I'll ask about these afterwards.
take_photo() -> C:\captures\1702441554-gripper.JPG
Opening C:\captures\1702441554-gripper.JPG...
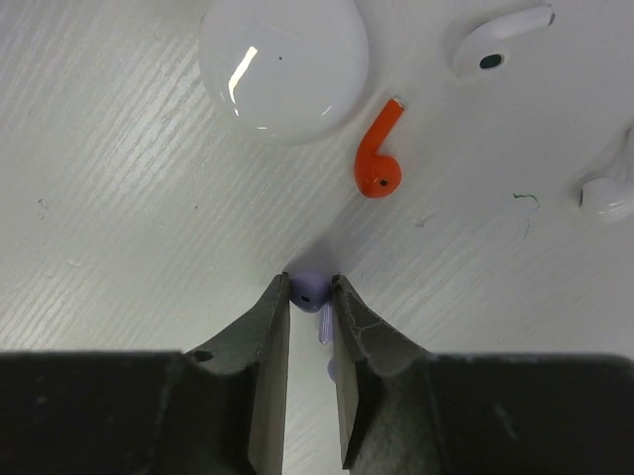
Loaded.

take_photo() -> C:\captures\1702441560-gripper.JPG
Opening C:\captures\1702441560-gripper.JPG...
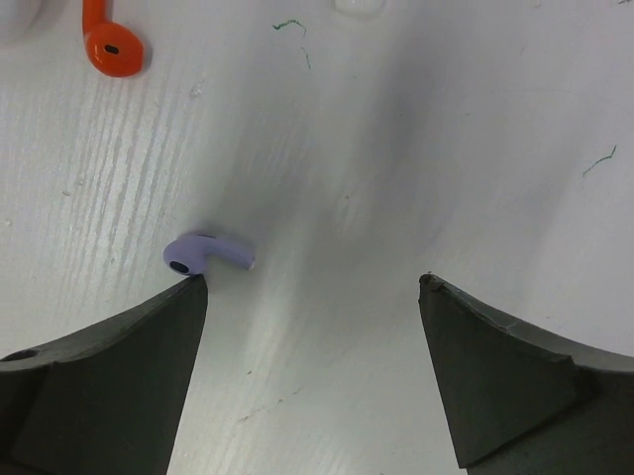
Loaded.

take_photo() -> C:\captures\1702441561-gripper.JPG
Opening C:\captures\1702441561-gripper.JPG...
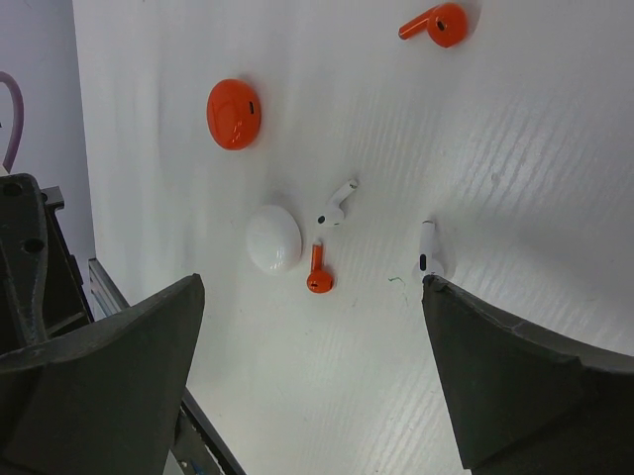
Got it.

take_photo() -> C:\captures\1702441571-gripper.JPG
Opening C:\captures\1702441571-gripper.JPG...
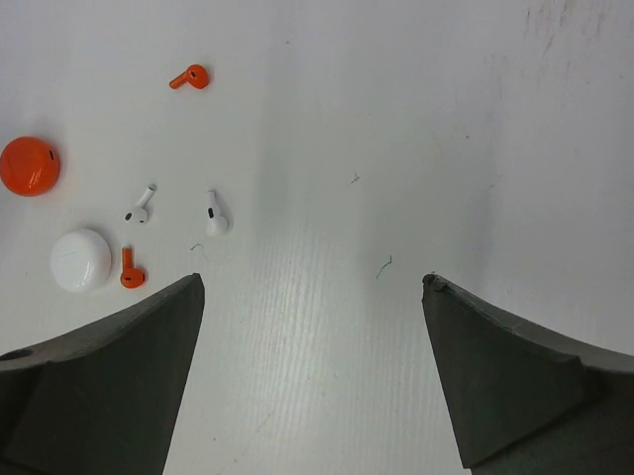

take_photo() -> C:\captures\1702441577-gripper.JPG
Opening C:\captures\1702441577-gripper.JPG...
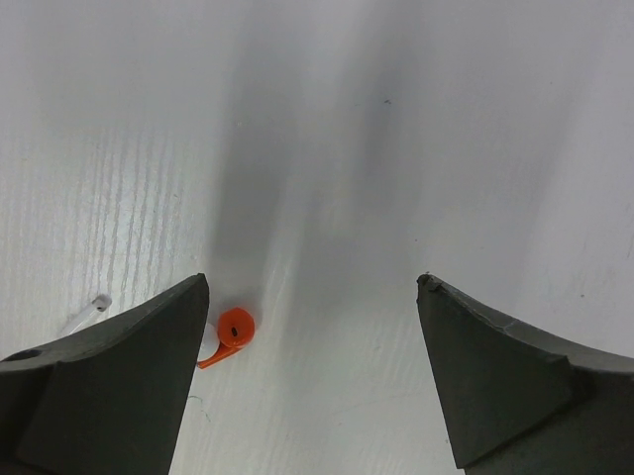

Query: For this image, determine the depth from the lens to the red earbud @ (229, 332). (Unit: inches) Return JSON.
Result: {"result_in": 6.3}
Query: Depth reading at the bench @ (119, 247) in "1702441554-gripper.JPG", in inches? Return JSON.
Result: {"result_in": 5.8}
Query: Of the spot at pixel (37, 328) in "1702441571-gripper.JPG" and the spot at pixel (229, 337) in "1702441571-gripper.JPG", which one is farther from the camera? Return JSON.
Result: {"result": "spot at pixel (37, 328) in \"1702441571-gripper.JPG\""}
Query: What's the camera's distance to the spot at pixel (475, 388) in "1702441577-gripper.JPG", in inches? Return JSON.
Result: {"result_in": 3.8}
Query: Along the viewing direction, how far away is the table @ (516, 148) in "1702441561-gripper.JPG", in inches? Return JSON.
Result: {"result_in": 6.0}
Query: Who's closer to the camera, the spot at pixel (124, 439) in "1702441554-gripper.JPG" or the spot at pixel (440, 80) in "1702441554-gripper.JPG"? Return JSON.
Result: {"result": "spot at pixel (124, 439) in \"1702441554-gripper.JPG\""}
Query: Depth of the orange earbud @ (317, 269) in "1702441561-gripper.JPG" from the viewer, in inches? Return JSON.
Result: {"result_in": 9.8}
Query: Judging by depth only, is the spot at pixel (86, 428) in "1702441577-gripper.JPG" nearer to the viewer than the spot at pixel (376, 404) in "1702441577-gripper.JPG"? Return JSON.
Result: {"result": true}
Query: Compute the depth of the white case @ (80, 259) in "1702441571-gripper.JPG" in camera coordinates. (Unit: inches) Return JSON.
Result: {"result_in": 11.2}
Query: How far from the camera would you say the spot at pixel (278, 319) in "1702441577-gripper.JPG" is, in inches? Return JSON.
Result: {"result_in": 6.8}
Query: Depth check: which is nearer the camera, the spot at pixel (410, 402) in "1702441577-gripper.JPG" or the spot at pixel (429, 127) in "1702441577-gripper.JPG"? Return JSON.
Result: {"result": "spot at pixel (429, 127) in \"1702441577-gripper.JPG\""}
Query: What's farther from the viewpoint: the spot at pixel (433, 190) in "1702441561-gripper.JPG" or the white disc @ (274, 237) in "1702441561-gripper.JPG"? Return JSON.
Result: {"result": "white disc @ (274, 237) in \"1702441561-gripper.JPG\""}
